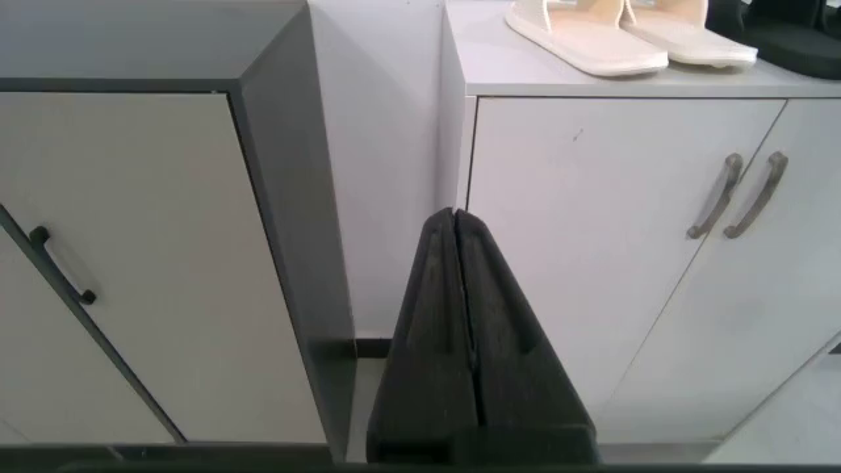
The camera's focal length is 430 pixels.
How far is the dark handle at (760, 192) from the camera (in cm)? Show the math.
Physical span ≈ 7.6 cm
Opposite edges: (732, 238), (784, 155)
Span in the image = √((784 - 732)² + (238 - 155)²) = 98 px
Distance = focal length × physical span / span in the image = 430 × 7.6 / 98 = 33.3 cm
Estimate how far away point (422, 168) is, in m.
0.58
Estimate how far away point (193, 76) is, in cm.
27.6
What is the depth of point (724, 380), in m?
0.50
